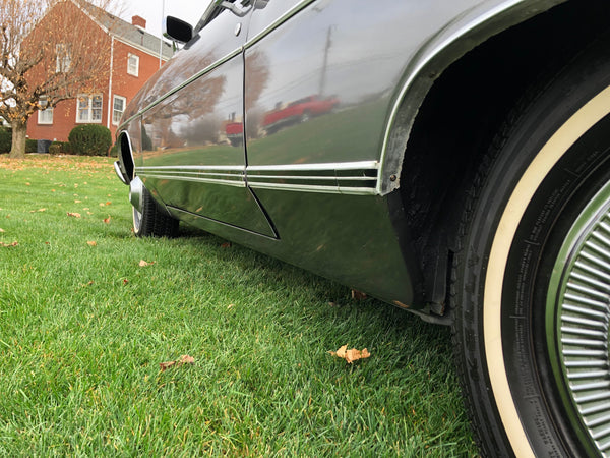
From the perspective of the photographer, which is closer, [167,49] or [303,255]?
[303,255]

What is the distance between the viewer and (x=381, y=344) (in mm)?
1653

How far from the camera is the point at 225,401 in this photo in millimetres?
1244

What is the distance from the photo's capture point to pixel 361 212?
1094 millimetres

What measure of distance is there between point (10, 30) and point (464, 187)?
19.1m

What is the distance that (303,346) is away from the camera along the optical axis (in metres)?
1.60

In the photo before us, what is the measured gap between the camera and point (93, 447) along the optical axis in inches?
40.8

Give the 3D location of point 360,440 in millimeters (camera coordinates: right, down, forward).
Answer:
(140, 532, 1118)

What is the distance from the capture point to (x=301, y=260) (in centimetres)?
155

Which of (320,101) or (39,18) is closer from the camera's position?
(320,101)

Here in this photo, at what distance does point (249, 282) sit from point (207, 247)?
0.97 metres

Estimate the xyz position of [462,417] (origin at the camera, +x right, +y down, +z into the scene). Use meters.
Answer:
(0.43, 0.52, 1.22)

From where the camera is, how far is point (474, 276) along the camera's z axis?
3.02 ft

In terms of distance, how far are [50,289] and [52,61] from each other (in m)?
17.7

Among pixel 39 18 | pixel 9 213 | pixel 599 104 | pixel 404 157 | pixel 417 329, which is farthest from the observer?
pixel 39 18

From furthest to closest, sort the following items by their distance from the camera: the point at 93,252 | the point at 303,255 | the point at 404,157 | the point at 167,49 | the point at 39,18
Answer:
the point at 167,49
the point at 39,18
the point at 93,252
the point at 303,255
the point at 404,157

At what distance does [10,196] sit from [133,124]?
3948 mm

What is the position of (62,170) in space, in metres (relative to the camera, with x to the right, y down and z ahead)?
(-6.78, -1.63, 12.38)

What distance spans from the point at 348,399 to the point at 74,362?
86 cm

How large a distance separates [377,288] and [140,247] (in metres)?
2.28

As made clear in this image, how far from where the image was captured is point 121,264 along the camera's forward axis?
257cm

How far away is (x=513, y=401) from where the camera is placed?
33.9 inches

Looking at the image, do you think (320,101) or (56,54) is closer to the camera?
(320,101)
